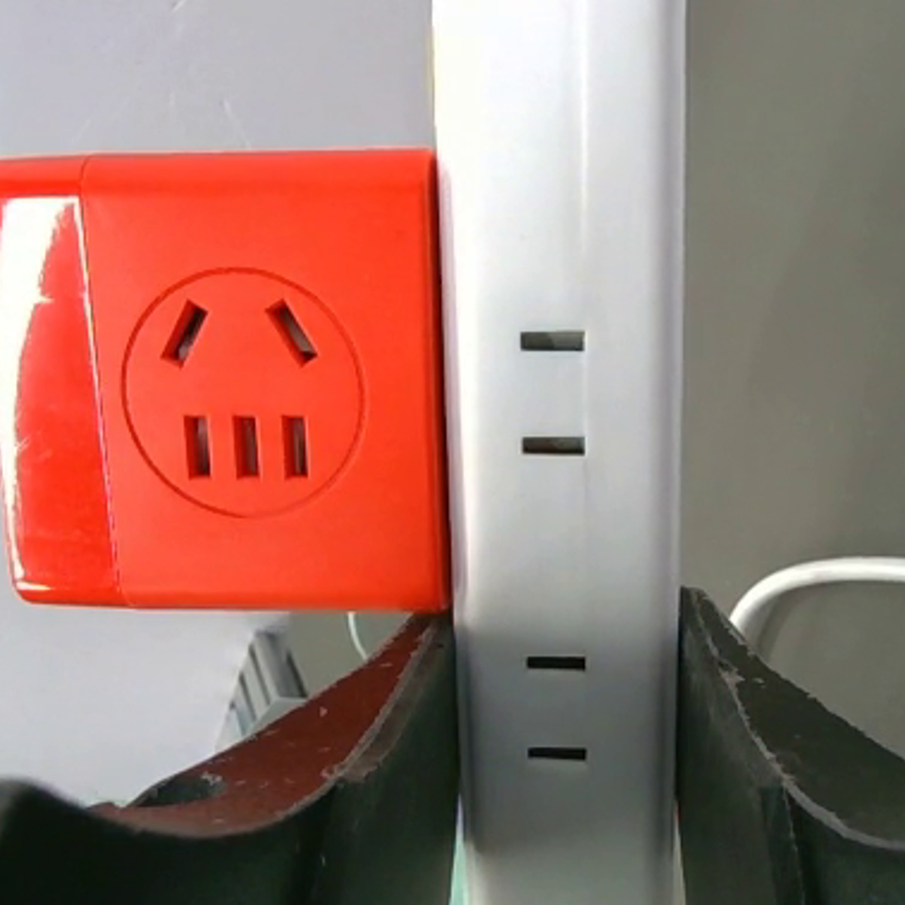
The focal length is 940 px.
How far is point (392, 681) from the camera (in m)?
0.103
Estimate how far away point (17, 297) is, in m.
0.115
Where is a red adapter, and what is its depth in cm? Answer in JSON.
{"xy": [213, 383], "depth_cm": 11.6}
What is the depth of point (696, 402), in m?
0.374
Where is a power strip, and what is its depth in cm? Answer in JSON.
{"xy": [562, 189], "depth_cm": 10.8}
